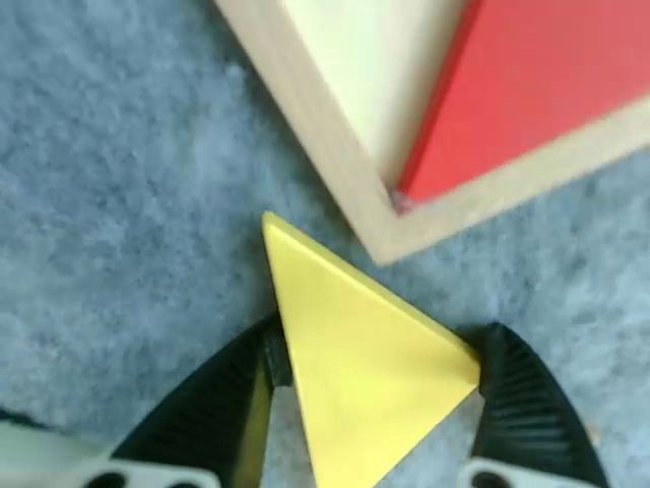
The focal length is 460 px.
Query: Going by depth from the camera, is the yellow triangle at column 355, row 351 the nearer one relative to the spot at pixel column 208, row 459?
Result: nope
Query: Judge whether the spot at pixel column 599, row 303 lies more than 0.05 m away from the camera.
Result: yep
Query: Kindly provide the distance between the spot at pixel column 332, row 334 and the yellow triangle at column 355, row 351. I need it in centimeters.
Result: roughly 0.7 cm
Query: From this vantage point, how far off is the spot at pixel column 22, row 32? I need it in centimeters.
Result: roughly 9.0 cm
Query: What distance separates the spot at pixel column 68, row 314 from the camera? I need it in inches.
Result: roughly 4.7 in
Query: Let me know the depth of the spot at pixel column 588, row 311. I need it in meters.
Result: roughly 0.111 m
